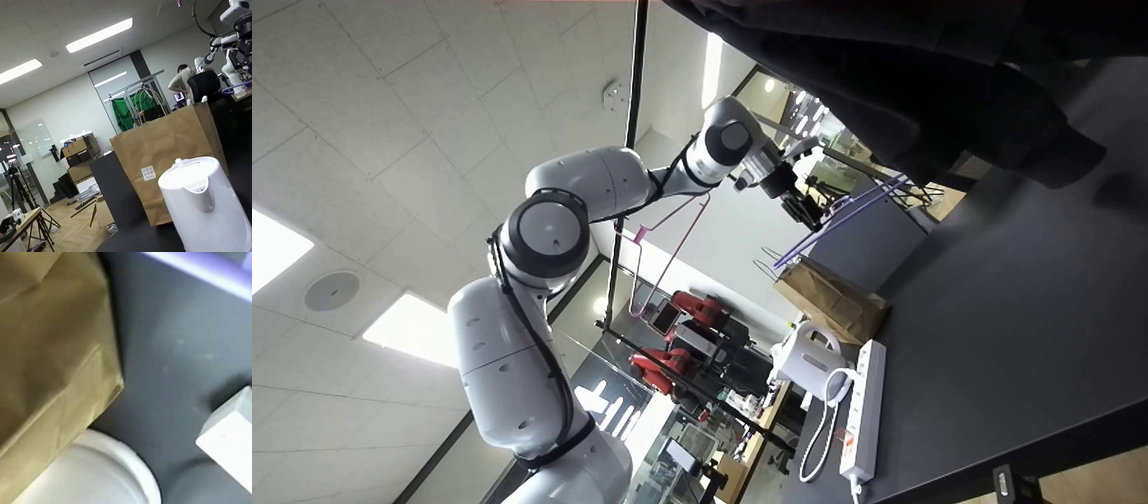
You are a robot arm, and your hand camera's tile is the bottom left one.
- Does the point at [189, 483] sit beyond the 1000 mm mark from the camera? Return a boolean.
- False
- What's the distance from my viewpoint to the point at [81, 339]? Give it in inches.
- That's 16.4 in.
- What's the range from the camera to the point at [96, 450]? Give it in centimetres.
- Close to 56.5 cm.
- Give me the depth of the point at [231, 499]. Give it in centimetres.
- Somewhere near 55.7 cm.
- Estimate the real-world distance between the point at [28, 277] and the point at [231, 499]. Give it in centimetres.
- They're about 26.8 cm apart.
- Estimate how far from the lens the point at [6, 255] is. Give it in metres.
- That's 0.441 m.
